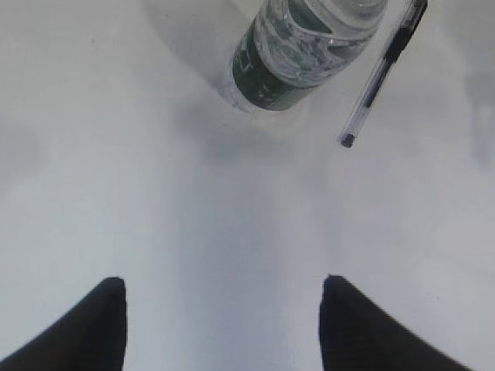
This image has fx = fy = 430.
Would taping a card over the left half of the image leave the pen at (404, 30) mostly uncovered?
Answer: Yes
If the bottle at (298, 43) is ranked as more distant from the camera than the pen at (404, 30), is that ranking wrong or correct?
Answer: Wrong
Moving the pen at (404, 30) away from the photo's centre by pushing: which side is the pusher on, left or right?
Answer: Left
